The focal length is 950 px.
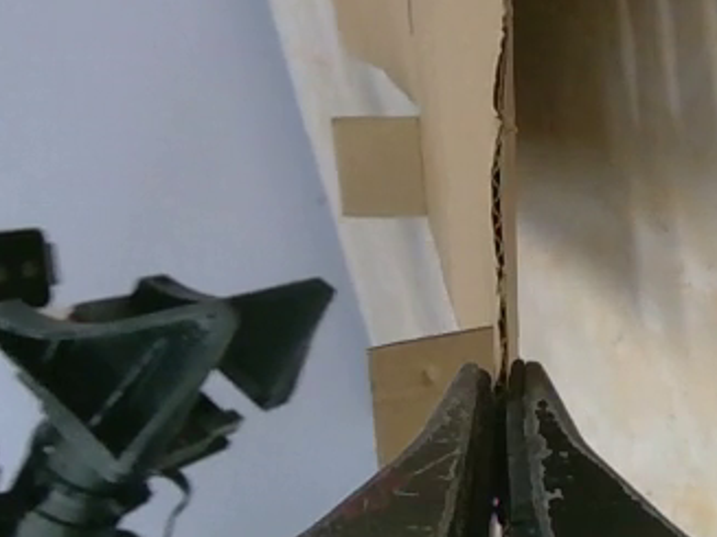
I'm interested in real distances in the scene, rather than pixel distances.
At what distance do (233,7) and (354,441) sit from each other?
0.406m

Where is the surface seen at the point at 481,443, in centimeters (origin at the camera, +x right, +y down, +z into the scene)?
(1.4, 2.0, 10.6)

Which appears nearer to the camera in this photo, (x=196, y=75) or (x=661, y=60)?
(x=661, y=60)

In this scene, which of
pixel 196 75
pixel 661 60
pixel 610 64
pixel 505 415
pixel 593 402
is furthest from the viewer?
pixel 196 75

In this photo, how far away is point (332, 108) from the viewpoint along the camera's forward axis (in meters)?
0.667

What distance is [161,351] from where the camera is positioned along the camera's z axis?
41.9 cm

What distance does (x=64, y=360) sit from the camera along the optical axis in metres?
0.436

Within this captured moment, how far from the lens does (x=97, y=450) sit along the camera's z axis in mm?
417

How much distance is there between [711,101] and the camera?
211 millimetres

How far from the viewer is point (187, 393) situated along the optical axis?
41.1cm

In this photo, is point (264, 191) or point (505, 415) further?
point (264, 191)

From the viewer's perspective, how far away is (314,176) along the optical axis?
840 millimetres

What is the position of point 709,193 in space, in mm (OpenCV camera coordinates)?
(87, -19, 225)

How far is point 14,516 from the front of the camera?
19.23 inches

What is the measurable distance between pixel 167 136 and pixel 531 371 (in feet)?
2.336

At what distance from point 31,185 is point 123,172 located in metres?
0.068

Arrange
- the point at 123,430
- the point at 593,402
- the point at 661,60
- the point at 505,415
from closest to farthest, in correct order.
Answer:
the point at 505,415 < the point at 661,60 < the point at 593,402 < the point at 123,430

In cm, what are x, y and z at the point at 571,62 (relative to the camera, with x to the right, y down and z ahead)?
(6.4, -6.2, 27.8)

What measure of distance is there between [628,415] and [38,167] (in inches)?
23.53

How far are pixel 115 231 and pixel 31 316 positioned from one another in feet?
1.248

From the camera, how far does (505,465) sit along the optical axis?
0.102 metres

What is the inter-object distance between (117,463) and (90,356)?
49 millimetres
